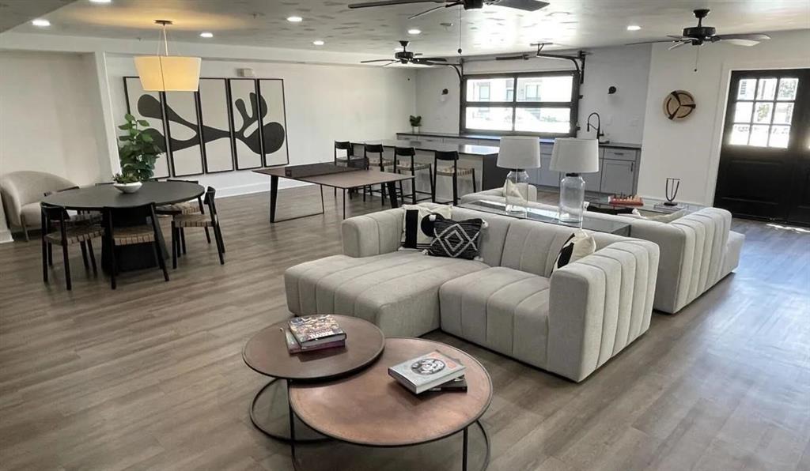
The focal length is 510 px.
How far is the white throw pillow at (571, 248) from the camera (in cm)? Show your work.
Endpoints: (552, 267), (596, 246)
Physical span ≈ 31.0 cm
Span in the image = √((596 - 552)² + (267 - 246)²) = 49 px
Depth = focal length × physical span / span in the image = 510 × 31.0 / 49 = 322.7 cm
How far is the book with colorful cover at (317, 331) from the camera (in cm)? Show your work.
Endpoints: (289, 332), (340, 325)
Physical span ≈ 25.2 cm
Span in the image = √((340 - 289)² + (332 - 325)²) = 51 px
Depth = focal length × physical span / span in the image = 510 × 25.2 / 51 = 252.0 cm
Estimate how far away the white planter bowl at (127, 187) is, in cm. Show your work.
Endpoints: (113, 185), (142, 184)
Physical span ≈ 28.9 cm
Span in the image = √((142 - 113)² + (185 - 184)²) = 29 px
Depth = focal length × physical span / span in the image = 510 × 28.9 / 29 = 508.2 cm
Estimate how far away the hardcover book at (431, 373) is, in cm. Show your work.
Endpoints: (398, 382), (459, 362)
Physical span ≈ 27.4 cm
Span in the image = √((459 - 398)² + (382 - 362)²) = 64 px
Depth = focal length × physical span / span in the image = 510 × 27.4 / 64 = 218.3 cm
